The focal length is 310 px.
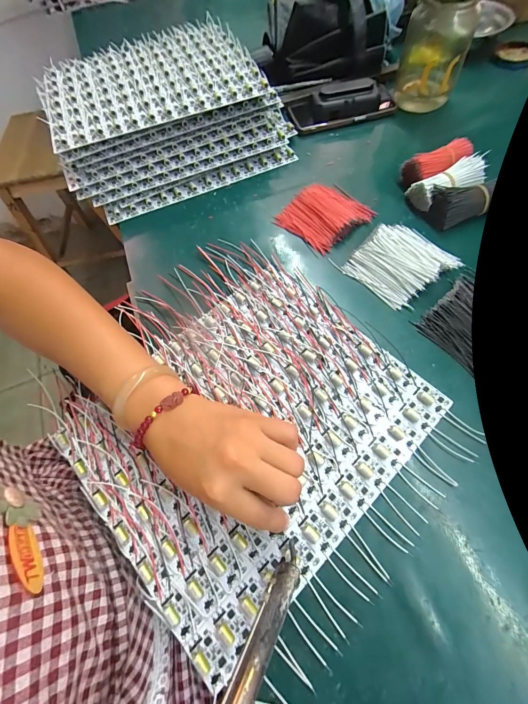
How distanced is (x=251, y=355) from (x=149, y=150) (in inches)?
12.91

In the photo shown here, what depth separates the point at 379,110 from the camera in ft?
1.551

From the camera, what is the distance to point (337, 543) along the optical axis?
0.242 m

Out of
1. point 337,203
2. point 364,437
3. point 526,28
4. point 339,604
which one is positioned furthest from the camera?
point 526,28

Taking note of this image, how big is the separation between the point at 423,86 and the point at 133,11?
2.592 feet

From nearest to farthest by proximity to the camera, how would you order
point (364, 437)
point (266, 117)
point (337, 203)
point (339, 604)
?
point (339, 604) → point (364, 437) → point (337, 203) → point (266, 117)

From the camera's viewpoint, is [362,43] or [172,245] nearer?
[172,245]

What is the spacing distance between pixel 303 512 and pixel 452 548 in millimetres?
115

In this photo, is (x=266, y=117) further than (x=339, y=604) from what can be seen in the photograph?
Yes

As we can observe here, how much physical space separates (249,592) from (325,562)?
0.203 ft

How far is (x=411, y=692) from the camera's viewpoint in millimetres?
204

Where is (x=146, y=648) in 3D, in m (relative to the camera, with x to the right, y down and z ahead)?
(-0.098, 0.247, 0.254)

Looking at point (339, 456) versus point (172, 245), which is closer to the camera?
point (339, 456)

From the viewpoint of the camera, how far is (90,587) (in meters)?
0.210

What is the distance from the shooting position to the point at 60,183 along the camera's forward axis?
0.866 meters

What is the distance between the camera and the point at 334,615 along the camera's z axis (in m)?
0.222

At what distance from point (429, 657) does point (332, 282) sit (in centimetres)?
32.9

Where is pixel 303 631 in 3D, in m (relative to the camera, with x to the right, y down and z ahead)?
(0.028, 0.202, 0.220)

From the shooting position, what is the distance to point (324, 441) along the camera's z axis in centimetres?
27.6

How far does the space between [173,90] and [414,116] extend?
0.367 m

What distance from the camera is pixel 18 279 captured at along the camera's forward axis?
26.5 centimetres

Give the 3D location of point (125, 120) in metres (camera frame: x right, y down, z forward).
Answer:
(-0.179, -0.301, 0.396)

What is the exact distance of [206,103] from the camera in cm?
40.4
